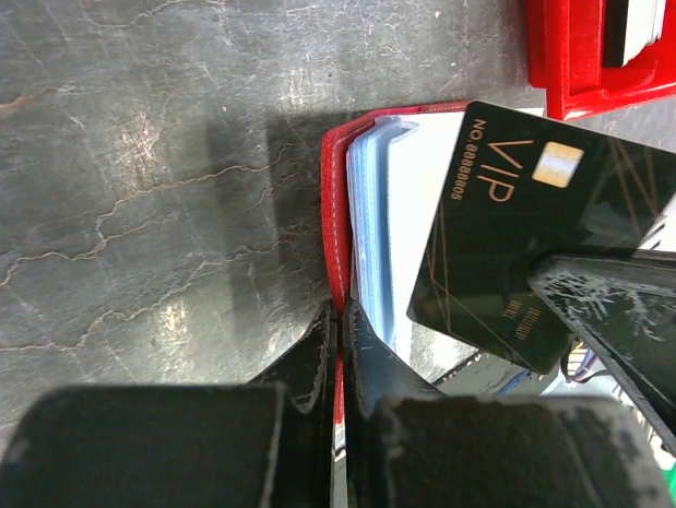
Which has the larger depth value, the spot at (582, 236) or the spot at (273, 249)? Tell me briefly.
Answer: The spot at (273, 249), by depth.
Is the spot at (367, 369) out past 5 inches from the camera? Write 1 for yes and 0 for no.
Answer: 0
what depth is the spot at (268, 254) at
Tell me briefly.
Answer: Looks like 6.6 inches.
Give me the depth of the spot at (399, 12). Tell me briefly.
Answer: Close to 7.1 inches.
